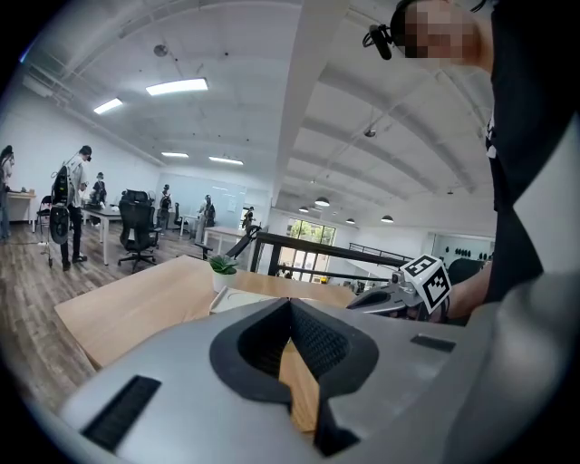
Along the optical axis, point (169, 159) lies beyond point (270, 135) by 2.9 feet.
Along the optical axis, point (177, 226) lies beyond point (362, 124) by 6.8 feet.
Point (235, 222) has a depth from the camera of 17.2 feet.
From the look of it, point (271, 176) is 17.9 feet from the camera.
